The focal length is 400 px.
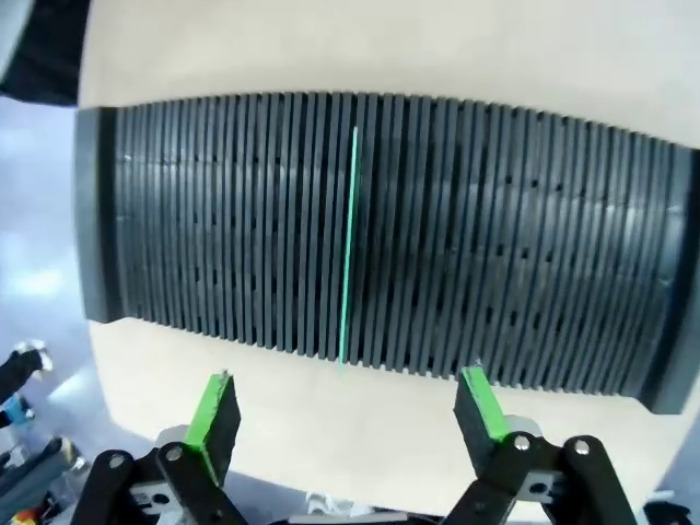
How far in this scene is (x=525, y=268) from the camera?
223 mm

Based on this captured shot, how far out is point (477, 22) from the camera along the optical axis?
0.700 feet

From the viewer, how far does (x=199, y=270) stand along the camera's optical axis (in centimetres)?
27.8

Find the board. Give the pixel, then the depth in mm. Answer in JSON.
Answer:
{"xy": [350, 240], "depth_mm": 241}

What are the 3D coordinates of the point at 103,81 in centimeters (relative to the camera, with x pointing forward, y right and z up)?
(28.3, -22.4, 17.0)

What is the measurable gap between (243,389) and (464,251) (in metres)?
0.21

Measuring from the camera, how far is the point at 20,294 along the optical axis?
5.320ft

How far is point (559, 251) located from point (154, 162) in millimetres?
284

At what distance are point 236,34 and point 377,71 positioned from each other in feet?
0.37

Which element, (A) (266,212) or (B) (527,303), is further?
(A) (266,212)

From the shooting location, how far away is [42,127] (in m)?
1.32

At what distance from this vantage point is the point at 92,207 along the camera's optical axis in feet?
0.86

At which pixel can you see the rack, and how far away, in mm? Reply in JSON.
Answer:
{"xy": [547, 229], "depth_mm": 214}

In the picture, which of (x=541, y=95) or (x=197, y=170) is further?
(x=197, y=170)

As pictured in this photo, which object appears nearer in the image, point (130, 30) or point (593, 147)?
point (593, 147)

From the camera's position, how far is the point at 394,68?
234mm

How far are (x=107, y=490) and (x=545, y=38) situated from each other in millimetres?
307

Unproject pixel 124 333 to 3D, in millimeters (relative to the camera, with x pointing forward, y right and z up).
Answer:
(342, -220, -63)

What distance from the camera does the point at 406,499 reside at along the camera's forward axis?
0.31m
